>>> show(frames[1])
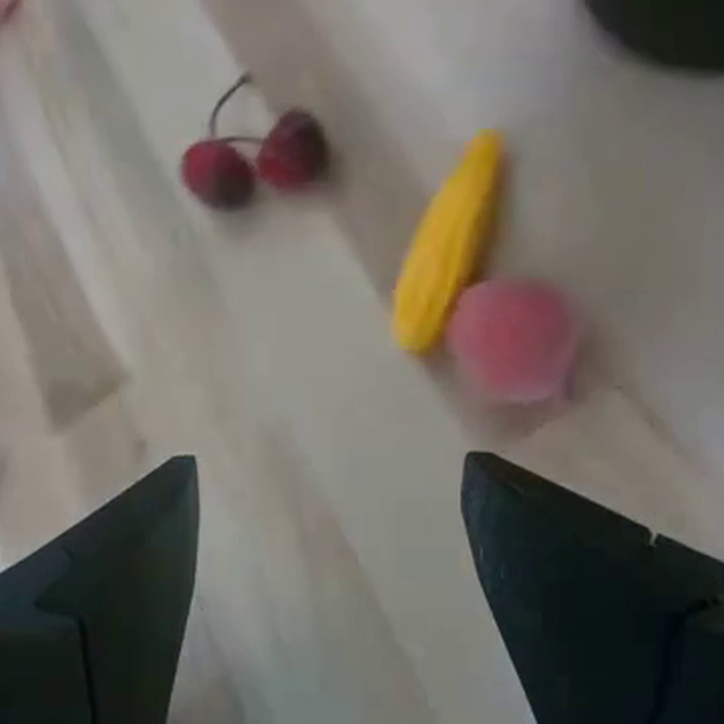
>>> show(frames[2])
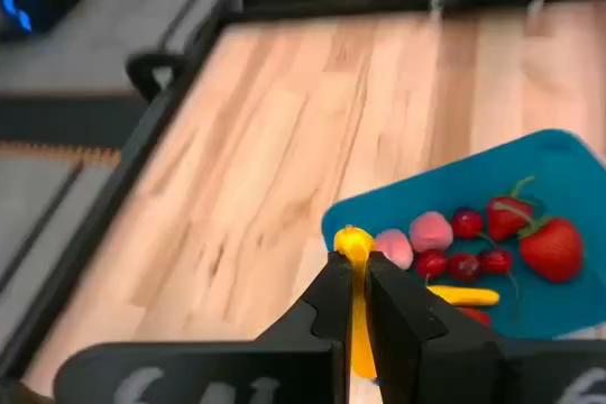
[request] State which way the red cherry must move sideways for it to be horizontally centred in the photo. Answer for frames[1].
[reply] right
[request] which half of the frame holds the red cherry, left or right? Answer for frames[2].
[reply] right
